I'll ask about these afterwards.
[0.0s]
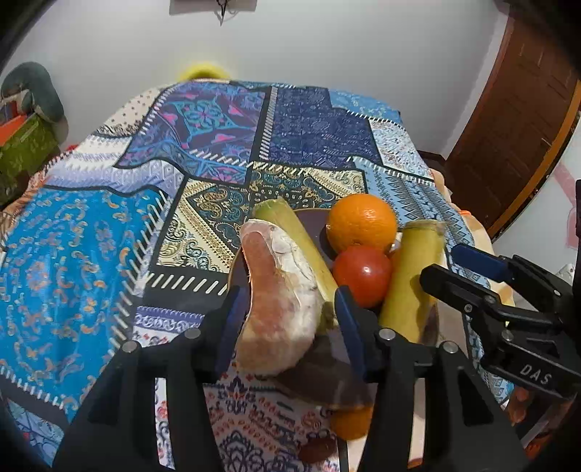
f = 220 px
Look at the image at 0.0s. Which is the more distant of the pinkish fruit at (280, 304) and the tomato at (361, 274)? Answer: the tomato
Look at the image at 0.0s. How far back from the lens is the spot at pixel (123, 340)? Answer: ~12.2 cm
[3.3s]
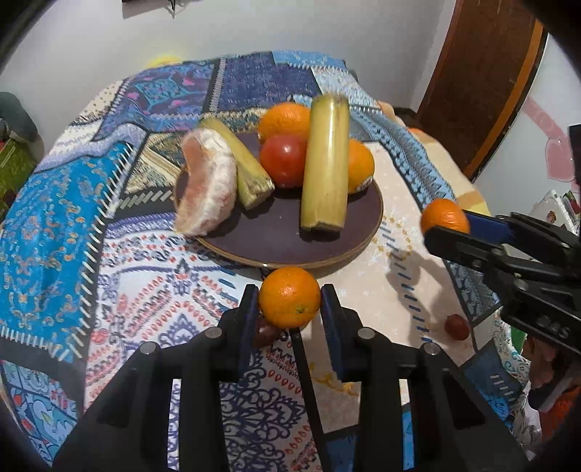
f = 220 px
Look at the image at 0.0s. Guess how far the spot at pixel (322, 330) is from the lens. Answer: ~13.8 cm
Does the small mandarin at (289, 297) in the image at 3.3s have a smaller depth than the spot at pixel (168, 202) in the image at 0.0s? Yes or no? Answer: yes
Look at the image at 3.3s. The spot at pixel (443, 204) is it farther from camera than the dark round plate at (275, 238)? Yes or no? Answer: no
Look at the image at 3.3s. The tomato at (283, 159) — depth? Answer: ~17.2 cm
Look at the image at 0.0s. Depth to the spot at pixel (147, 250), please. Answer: ~17.2 cm
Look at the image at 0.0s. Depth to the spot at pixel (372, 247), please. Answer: ~16.1 cm
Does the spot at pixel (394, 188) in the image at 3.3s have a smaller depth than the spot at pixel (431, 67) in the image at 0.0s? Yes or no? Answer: yes
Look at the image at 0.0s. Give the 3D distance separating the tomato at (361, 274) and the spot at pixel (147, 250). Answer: ~18.1 cm
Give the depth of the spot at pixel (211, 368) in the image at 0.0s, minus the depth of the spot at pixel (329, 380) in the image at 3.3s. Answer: -5.9 cm
